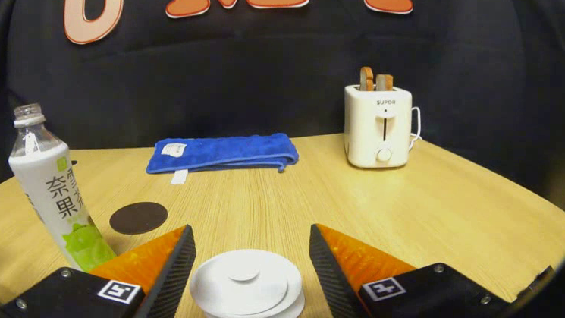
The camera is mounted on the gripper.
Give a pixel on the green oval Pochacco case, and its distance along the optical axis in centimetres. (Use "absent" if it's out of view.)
absent
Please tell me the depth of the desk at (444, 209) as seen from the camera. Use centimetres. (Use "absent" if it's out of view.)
30.3
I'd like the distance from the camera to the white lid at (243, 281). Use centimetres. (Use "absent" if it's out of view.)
14.8
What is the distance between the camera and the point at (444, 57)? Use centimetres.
58.9
